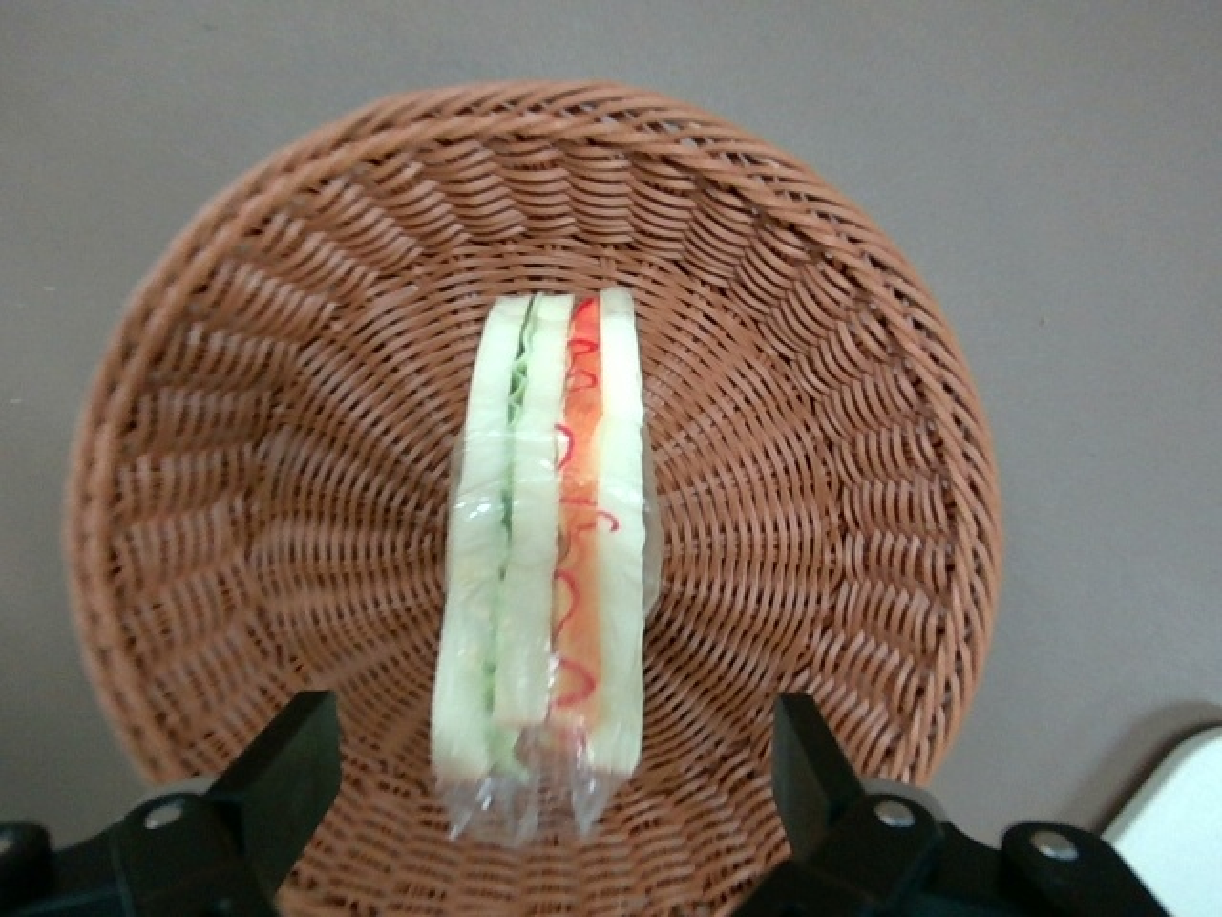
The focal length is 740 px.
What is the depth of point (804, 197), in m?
0.217
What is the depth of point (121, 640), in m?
0.233
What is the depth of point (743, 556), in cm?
27.3
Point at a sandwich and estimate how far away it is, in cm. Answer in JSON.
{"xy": [543, 556], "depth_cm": 18.4}
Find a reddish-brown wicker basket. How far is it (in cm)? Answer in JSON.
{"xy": [804, 381], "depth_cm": 26.8}
